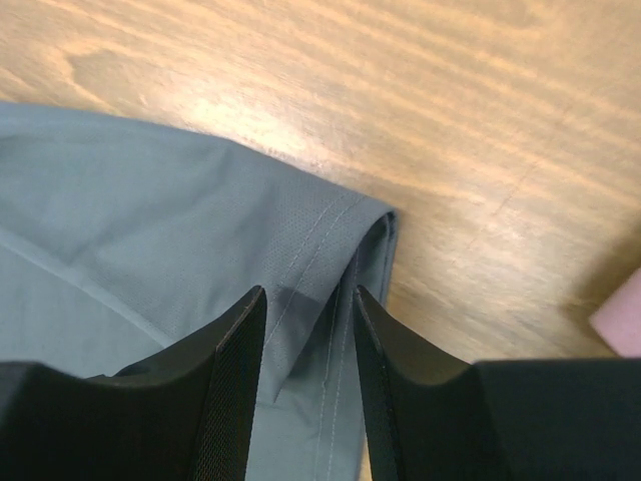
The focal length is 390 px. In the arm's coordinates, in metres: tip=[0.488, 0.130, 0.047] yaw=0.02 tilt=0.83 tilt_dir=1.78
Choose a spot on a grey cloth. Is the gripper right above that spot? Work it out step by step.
Grey cloth: at (138, 225)
Going straight down, the gripper lands at: (313, 289)
Gap right in the image ≈ -0.092 m
Gap up in the image ≈ 0.026 m
Image right, in the arm's axes = (cos(yaw), sin(yaw)) = (cos(0.02), sin(0.02)) = (1.000, 0.020)
Image up, in the arm's axes = (-sin(yaw), cos(yaw)) = (-0.020, 1.000)
Move = gap right · image right + gap up · image up = -0.092 · (1.000, 0.020) + 0.026 · (-0.020, 1.000) = (-0.093, 0.024) m
Target = tip + move = (0.488, 0.130) + (-0.093, 0.024) = (0.395, 0.154) m
Distance to move = √((-0.093)² + 0.024²) = 0.096 m
Lined up (within 0.02 m)? 0.096 ≥ 0.02, so no
